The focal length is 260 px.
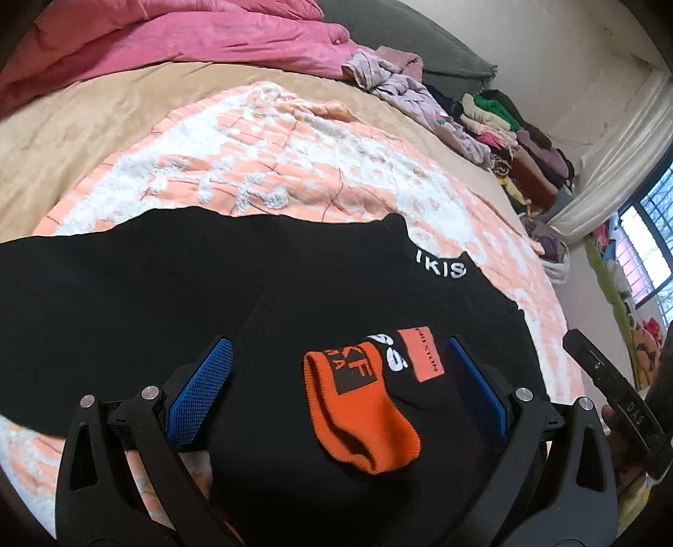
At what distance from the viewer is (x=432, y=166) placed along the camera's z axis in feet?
1.73

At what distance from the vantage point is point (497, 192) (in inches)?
32.06

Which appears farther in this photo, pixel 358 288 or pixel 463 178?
pixel 463 178

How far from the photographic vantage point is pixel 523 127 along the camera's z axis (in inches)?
49.82

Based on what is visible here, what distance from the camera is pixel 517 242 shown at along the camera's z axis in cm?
59.2

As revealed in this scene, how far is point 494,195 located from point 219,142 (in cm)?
85.9

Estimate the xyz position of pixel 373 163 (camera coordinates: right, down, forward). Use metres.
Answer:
(0.058, -0.162, 0.377)

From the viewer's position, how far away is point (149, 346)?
4.25 inches

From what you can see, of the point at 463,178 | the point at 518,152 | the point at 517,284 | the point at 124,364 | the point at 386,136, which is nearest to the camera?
the point at 124,364

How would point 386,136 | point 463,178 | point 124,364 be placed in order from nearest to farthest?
point 124,364 < point 386,136 < point 463,178

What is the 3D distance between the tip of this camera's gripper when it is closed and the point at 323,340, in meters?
0.03

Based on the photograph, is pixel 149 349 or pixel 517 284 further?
pixel 517 284

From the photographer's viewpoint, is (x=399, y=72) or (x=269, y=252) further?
(x=399, y=72)

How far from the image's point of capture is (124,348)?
100 millimetres

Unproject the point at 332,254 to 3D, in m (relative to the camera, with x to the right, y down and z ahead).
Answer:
(-0.003, -0.011, 0.205)

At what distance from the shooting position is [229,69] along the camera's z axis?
1.375 feet

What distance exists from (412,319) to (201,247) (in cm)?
17.1

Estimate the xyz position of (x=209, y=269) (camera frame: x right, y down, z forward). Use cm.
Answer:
(-7.7, 0.1, 14.5)

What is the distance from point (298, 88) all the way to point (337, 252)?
48.6cm

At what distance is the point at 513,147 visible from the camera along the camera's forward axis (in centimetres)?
128.9

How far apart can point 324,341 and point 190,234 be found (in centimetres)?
10.8

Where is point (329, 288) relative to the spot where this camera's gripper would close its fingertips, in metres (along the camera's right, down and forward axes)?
(-0.004, -0.020, 0.055)

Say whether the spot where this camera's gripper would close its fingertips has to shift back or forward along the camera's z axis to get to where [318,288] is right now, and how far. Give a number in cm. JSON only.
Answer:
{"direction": "forward", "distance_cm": 5.0}

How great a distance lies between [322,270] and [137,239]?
0.437ft

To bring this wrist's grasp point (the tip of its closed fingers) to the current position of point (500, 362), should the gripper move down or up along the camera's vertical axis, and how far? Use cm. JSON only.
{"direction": "down", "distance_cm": 7.4}

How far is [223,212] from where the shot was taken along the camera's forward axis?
0.19 metres

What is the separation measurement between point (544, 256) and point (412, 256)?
157.7cm
